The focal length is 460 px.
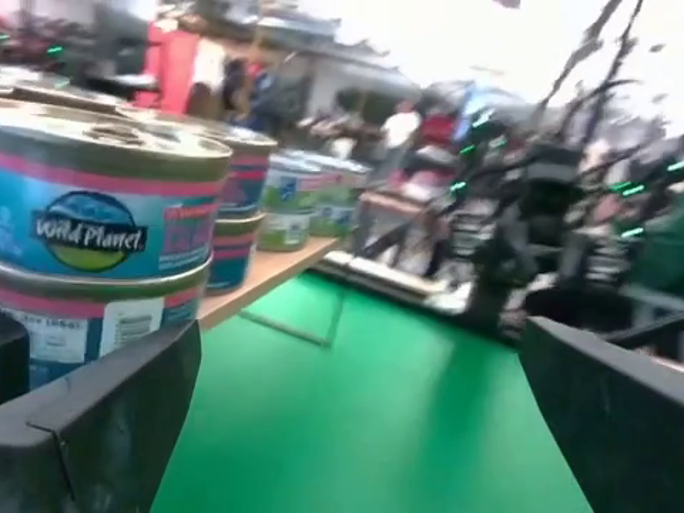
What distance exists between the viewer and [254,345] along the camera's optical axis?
0.52 m

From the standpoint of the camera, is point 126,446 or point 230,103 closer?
point 126,446

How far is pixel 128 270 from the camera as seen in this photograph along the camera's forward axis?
0.14 meters

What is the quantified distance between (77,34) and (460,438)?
13.725ft

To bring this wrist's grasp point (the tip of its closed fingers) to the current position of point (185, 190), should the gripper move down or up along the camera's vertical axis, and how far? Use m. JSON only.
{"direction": "up", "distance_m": 0.041}

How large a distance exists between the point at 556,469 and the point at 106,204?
46.6 centimetres

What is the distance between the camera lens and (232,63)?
3.74 m

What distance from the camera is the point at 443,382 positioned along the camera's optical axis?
0.55 metres

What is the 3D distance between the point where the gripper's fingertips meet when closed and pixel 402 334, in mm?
560

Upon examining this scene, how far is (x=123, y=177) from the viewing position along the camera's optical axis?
0.432 ft

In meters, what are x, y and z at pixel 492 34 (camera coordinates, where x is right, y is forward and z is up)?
(1.081, 3.364, 1.598)

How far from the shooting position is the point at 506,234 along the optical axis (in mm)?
475

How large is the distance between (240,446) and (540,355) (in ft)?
1.06

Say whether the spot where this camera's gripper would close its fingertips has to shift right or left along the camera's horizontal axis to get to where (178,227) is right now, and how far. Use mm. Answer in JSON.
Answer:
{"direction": "left", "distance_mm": 60}

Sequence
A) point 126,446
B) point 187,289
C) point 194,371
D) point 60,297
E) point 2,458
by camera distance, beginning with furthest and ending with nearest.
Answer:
point 187,289 → point 60,297 → point 194,371 → point 126,446 → point 2,458

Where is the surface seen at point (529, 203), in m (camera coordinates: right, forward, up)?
(0.198, 0.496, 0.056)

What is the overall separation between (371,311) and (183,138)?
0.56 metres

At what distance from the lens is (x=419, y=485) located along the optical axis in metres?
0.38

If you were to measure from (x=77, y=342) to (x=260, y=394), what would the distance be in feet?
1.03

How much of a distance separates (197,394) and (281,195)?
0.669 feet

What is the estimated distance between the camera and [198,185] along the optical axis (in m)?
0.15

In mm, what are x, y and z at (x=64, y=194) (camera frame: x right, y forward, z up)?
(-79, 127, 18)

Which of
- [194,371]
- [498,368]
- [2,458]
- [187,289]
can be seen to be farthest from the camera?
[498,368]

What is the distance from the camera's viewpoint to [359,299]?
0.74 metres

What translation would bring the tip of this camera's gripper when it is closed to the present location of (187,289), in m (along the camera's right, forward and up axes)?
(-0.063, 0.057, 0.008)

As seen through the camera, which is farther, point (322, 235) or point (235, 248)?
point (322, 235)

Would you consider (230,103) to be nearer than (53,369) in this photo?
No
